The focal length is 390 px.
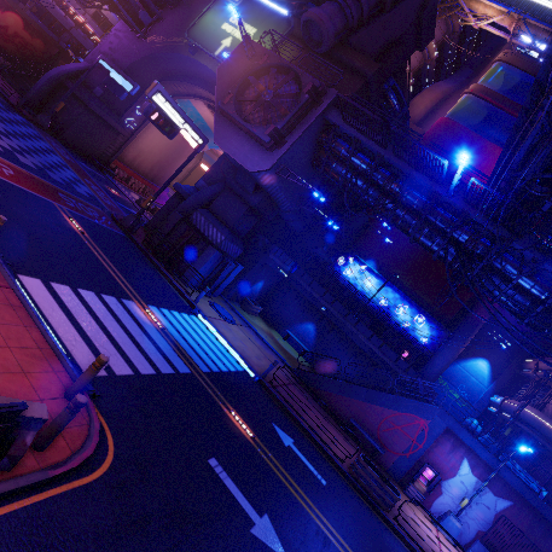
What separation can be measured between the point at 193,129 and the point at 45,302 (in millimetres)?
14680

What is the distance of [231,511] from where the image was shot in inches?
366

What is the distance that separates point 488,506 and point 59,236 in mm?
24205

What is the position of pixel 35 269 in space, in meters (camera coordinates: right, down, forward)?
(-7.08, -0.21, 11.79)

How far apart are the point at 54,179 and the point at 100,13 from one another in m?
41.5

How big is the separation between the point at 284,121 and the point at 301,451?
15.2m

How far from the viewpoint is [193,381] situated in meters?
13.5

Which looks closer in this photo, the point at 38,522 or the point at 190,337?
the point at 38,522

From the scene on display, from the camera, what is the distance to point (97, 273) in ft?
49.2

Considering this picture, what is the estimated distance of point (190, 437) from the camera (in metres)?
10.5

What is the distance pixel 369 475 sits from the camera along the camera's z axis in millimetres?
16527

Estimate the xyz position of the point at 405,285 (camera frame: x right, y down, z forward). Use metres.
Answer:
(12.48, 0.87, 36.62)

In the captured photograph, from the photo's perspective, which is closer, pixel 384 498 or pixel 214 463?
pixel 214 463

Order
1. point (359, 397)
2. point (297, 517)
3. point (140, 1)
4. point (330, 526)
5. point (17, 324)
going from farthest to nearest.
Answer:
point (140, 1) > point (359, 397) > point (330, 526) > point (297, 517) > point (17, 324)

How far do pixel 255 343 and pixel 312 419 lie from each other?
22.3ft

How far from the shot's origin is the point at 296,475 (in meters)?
13.4

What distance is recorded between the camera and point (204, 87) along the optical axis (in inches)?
1277

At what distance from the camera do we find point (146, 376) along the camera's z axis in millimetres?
11482

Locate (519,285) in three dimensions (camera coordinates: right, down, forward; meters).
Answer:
(11.04, 0.41, 16.97)

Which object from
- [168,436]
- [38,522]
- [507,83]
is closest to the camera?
[38,522]

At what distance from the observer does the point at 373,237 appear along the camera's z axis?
126 ft

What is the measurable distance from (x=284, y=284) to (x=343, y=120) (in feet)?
52.8

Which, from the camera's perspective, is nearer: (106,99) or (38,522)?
(38,522)
